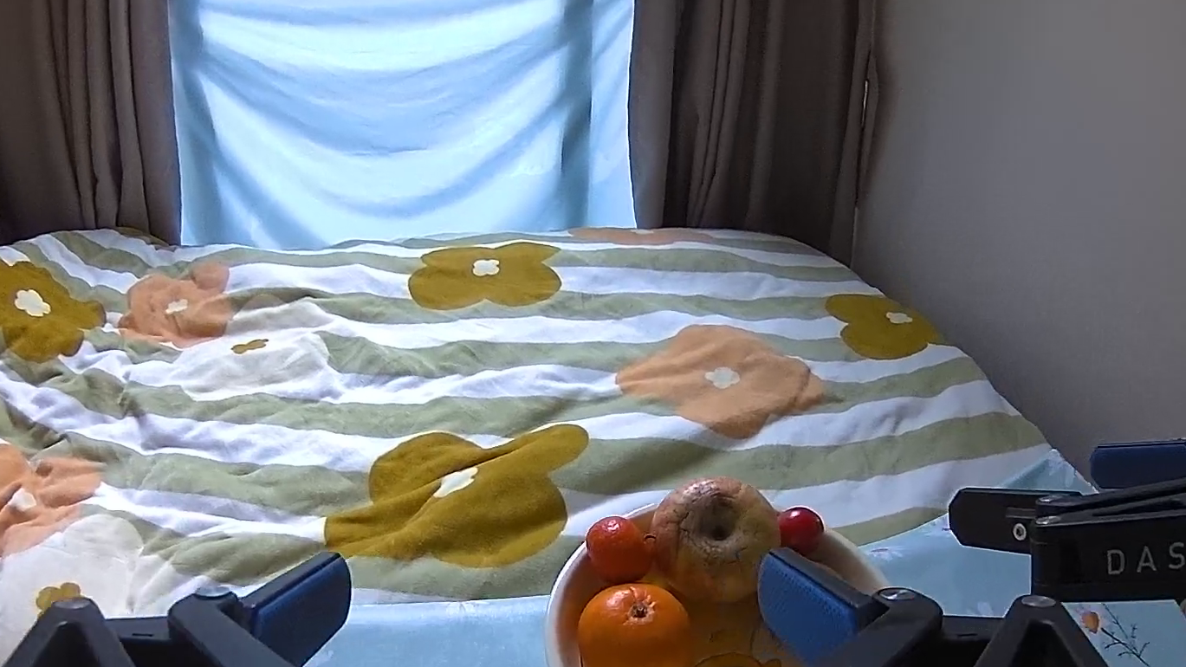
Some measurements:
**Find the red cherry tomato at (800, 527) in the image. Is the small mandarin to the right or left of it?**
Left.

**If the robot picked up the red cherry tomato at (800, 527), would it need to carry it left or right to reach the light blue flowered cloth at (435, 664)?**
Left.

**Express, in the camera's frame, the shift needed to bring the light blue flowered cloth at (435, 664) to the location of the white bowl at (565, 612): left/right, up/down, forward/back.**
Right: 0.070 m / up: 0.034 m / back: 0.007 m.

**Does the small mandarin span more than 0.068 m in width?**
No.

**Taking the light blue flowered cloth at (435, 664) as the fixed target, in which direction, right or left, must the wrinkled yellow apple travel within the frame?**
Left.

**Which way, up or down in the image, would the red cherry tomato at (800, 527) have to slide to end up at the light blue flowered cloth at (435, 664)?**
Down.

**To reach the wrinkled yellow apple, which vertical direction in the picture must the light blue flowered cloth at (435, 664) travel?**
Up.

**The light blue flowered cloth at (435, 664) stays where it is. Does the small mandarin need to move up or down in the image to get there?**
Down.

